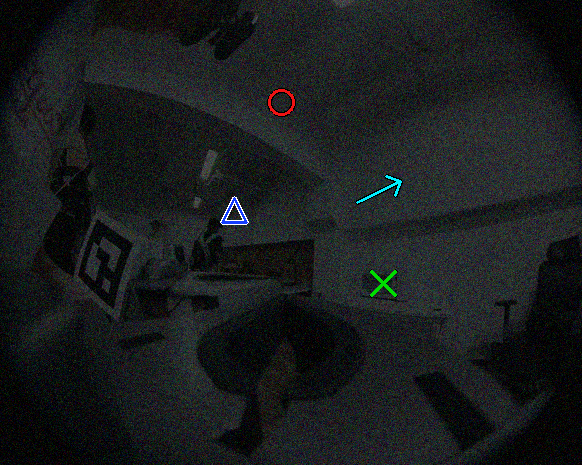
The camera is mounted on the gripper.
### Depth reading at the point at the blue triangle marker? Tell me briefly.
Approximately 5.50 m.

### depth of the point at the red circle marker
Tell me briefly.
Looks like 1.45 m.

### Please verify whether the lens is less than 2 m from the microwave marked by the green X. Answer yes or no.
Yes

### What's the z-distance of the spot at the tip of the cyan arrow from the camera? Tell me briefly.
Somewhere near 1.18 m.

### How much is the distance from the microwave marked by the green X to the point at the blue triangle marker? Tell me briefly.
Around 5.62 m, point to point.

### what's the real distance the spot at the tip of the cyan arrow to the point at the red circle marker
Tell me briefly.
It's about 1.78 m.

